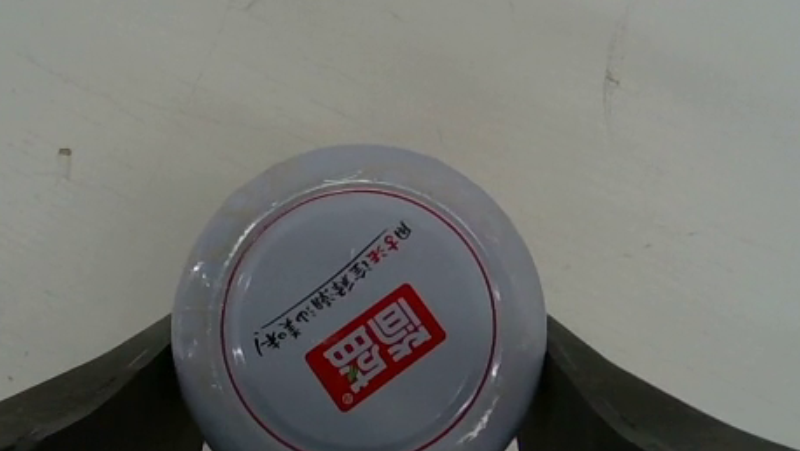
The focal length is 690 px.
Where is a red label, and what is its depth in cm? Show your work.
Pixel: (395, 333)
Edge pixels: (324, 384), (429, 309)
Span in the image = √((429 − 324)² + (384 − 309)²) = 129 px
Real span ≈ 2.0 cm
Distance = focal length × real span ÷ span in the image = 690 × 2.0 ÷ 129 = 10.7 cm
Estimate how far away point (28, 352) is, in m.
0.196
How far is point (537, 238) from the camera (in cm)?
21.1
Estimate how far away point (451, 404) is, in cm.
10.8
